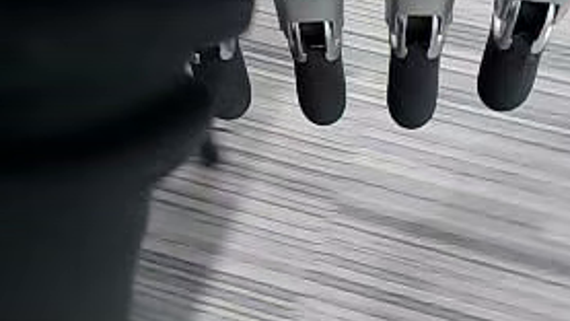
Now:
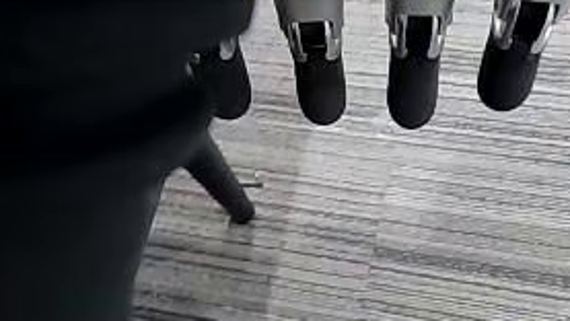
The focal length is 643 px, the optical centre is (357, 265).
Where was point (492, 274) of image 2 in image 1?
[444, 241]
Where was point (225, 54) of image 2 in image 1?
on the gripper
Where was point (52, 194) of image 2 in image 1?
on the gripper
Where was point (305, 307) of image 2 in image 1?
[262, 254]
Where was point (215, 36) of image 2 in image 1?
on the gripper
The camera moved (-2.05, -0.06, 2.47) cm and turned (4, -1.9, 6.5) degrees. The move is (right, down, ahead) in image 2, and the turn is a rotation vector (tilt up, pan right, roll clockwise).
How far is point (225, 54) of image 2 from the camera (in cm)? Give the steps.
Match in image 1: it moves with the camera, so can't triangulate
Estimated depth: about 16.1 cm
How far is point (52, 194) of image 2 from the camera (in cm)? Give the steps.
Match in image 1: it moves with the camera, so can't triangulate
Estimated depth: about 5.7 cm
